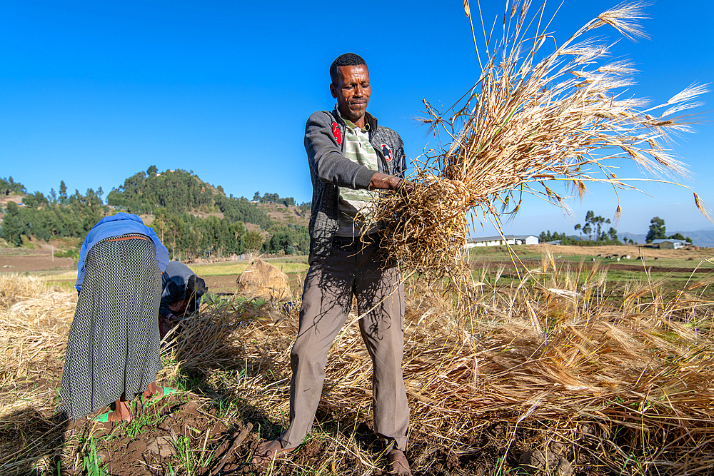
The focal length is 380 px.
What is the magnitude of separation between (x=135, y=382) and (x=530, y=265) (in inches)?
162

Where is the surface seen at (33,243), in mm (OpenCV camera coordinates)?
(-48303, 854, 56594)

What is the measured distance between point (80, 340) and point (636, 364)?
332 centimetres

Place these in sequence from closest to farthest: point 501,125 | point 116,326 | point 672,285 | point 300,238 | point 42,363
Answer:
1. point 501,125
2. point 116,326
3. point 42,363
4. point 672,285
5. point 300,238

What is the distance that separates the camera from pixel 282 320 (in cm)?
387

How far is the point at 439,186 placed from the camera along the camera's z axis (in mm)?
1519

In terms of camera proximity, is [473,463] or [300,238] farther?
[300,238]

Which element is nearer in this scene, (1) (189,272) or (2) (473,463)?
(2) (473,463)

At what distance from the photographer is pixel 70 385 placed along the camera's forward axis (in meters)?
2.17

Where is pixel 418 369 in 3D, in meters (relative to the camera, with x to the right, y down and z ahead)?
(0.44, 0.94, 2.72)

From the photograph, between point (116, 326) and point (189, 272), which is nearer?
point (116, 326)

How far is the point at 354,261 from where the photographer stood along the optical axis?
1.93m

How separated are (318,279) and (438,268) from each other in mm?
616

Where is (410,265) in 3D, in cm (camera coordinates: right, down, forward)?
(24, 13, 172)

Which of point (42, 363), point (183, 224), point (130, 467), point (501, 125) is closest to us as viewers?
point (501, 125)

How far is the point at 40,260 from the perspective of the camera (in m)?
30.4

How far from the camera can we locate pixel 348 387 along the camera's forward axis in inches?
106

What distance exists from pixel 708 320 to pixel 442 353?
197 cm

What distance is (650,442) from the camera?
1.89 meters

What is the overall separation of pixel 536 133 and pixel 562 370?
145 centimetres

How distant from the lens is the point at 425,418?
230 cm

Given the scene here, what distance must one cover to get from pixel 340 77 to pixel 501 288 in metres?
2.88

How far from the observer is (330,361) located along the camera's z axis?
3.00 m
